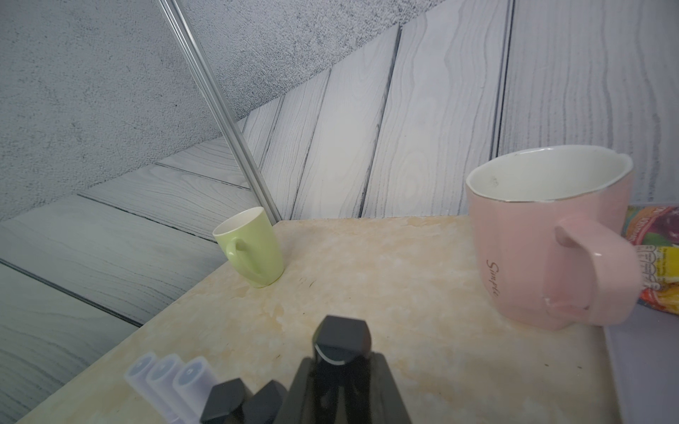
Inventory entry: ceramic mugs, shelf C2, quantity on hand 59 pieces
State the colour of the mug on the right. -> The mug on the right is pink.
Depth of the spot at [446, 350] from the viewer? -> 0.187 meters.
Tell me the distance from the viewpoint to the point located at [341, 340]. -> 0.085 meters.
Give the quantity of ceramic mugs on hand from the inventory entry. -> The quantity on hand is 59 pieces.
What's the camera depth reading for the spot at [111, 114]? -> 0.416 meters.
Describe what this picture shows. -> A black gripper reaches over a beige tabletop holding two mugs, some white tubes and a colourful packet, with pale wood-look panels behind.
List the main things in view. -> Two mugs, white tubes, a colourful packet, a black gripper
